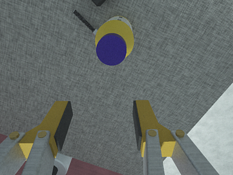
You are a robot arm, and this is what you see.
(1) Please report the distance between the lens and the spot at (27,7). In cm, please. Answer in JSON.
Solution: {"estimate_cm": 27.1}
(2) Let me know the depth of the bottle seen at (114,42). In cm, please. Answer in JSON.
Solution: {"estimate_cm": 15.0}
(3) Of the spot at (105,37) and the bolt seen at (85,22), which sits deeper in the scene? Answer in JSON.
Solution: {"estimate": "bolt seen at (85,22)"}
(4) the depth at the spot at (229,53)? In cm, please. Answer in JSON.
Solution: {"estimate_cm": 28.7}
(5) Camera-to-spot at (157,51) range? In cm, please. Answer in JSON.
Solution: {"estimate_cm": 29.3}
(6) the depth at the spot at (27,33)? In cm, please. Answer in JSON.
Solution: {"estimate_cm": 29.2}
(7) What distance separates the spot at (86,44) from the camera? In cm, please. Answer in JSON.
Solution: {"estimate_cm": 29.5}
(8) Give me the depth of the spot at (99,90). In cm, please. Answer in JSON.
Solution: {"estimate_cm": 33.9}
